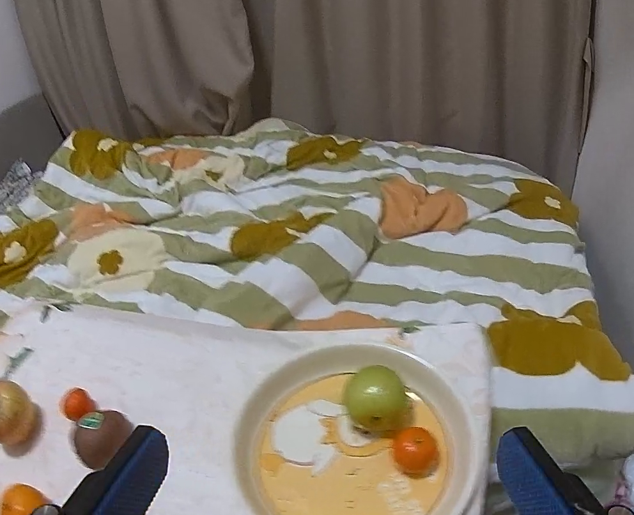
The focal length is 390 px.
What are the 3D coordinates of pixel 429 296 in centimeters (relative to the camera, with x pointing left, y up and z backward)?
(-20.1, -6.6, -68.3)

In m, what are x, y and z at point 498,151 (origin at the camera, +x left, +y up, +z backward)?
(-0.656, 0.414, -1.306)

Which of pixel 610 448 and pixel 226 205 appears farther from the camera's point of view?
pixel 226 205

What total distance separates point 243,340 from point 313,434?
14.3cm

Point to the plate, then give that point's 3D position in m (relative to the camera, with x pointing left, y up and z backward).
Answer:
(259, 428), at (0.051, -0.145, -0.312)

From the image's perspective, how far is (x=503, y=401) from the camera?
0.444 m

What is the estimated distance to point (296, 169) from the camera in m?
1.145

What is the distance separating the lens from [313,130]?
4.715 feet

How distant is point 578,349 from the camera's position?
0.443 metres

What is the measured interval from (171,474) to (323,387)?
0.162 m

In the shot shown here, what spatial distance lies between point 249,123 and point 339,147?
0.413 meters

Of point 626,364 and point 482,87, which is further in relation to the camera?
point 482,87

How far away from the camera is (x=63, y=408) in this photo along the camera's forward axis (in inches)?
12.68

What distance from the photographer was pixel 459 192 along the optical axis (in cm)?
91.4

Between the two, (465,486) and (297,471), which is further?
(297,471)

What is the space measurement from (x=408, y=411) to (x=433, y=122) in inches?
47.50

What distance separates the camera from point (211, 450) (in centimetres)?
30.8

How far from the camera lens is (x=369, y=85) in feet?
4.212
